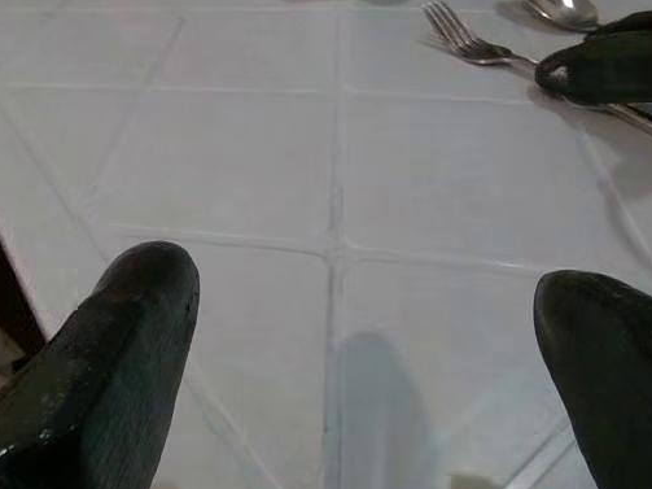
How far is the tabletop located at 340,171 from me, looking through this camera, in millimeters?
232 millimeters.
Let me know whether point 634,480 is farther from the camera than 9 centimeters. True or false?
False.
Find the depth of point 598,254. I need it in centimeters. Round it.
19 centimeters.
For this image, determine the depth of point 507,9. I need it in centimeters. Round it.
34 centimeters.
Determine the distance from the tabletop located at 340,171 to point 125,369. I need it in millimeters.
176 millimeters.
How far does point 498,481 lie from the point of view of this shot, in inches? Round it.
5 inches.
